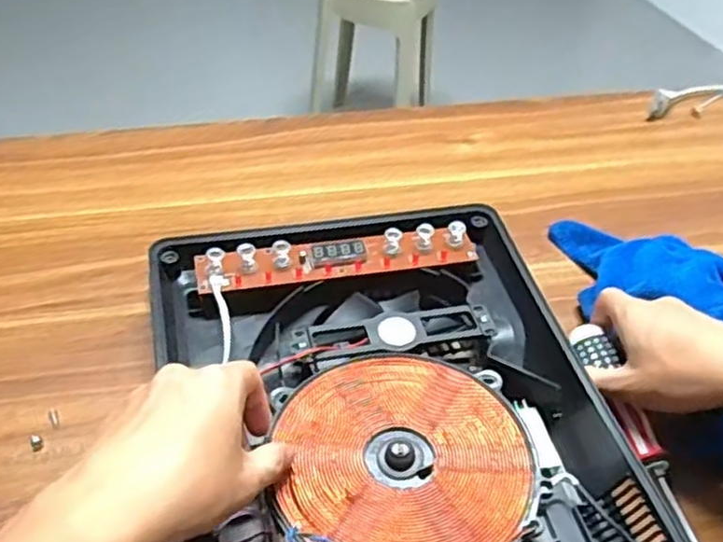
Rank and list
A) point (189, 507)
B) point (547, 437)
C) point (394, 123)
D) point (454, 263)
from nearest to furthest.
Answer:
point (189, 507) → point (547, 437) → point (454, 263) → point (394, 123)

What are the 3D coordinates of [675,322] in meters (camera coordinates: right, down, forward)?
(0.197, 0.033, 0.458)

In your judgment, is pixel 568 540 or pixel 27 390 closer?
pixel 568 540

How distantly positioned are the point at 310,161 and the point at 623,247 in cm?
30.5

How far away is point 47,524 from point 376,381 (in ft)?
0.761

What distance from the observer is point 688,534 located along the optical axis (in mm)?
434

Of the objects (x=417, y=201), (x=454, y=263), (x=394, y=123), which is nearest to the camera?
(x=454, y=263)

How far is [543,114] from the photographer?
2.620 feet

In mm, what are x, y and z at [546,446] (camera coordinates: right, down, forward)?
(118, 113, 454)

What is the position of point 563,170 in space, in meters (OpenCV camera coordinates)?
(0.198, -0.097, 0.727)

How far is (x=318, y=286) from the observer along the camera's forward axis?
539 mm

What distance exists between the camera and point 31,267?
0.579 m

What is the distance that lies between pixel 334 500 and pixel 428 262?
210 mm

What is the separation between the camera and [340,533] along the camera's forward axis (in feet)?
1.230

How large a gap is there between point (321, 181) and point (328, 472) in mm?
354

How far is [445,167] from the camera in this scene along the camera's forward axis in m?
0.719

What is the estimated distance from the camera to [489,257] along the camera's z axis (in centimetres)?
57.1

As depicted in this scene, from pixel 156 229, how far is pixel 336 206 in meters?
0.162

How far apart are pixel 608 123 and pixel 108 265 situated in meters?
0.535

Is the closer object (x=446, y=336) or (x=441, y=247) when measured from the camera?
(x=446, y=336)

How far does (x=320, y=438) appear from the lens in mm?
419

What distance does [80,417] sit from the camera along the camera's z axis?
482 millimetres

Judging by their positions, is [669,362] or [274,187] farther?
[274,187]
